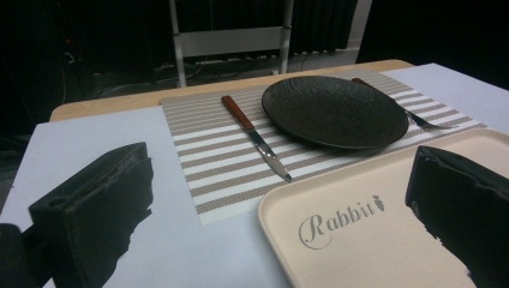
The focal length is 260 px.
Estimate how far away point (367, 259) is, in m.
0.21
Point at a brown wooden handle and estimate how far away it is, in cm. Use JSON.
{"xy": [234, 109], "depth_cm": 38.9}
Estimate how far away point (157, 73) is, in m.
2.02
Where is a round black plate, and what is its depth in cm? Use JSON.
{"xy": [334, 112], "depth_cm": 39.7}
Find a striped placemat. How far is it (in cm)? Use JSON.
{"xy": [231, 177], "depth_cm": 28.9}
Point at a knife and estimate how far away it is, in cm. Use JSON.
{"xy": [264, 149], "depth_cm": 32.6}
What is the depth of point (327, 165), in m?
0.31
